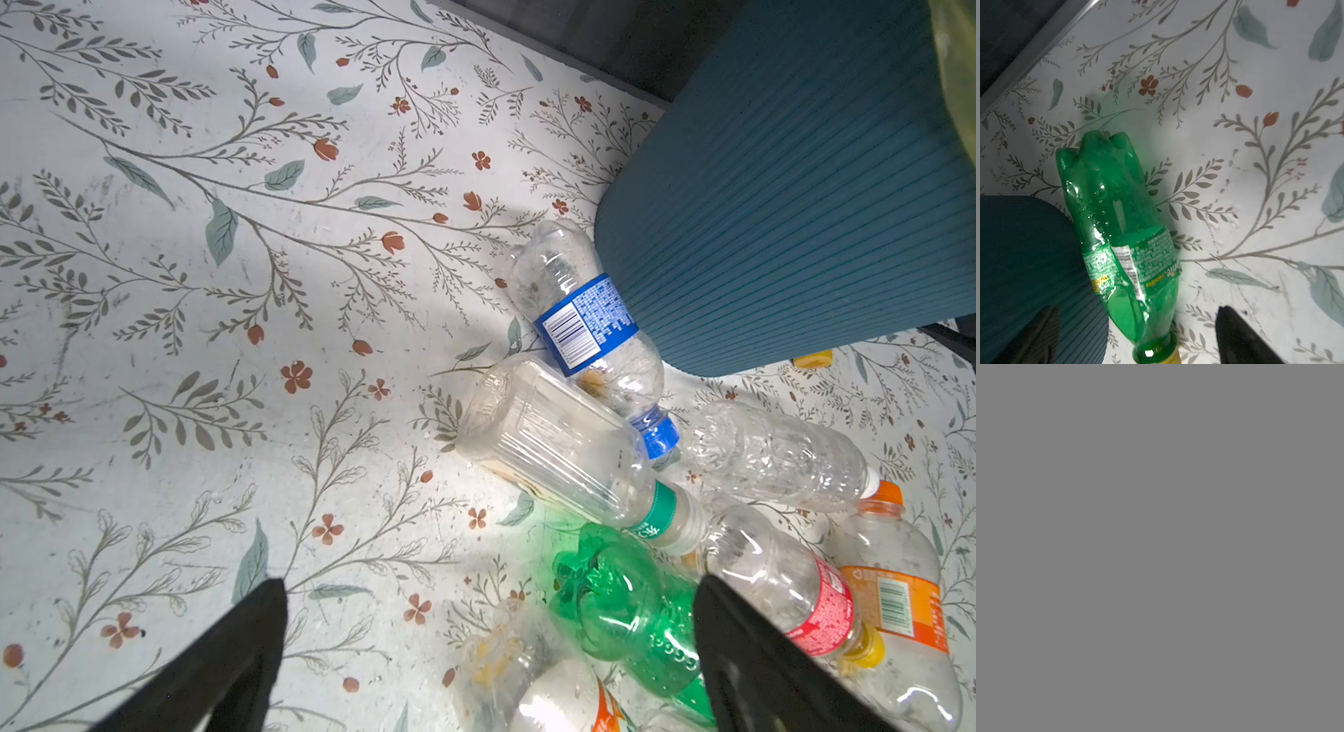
The approach depth from the fingertips to the crumpled green plastic bottle located at <1119, 225> is about 1.9 in.
Pointing the fingers straight at the crumpled green plastic bottle located at <1119, 225> calls for a shift of 0.4 in left and 0.5 in up.
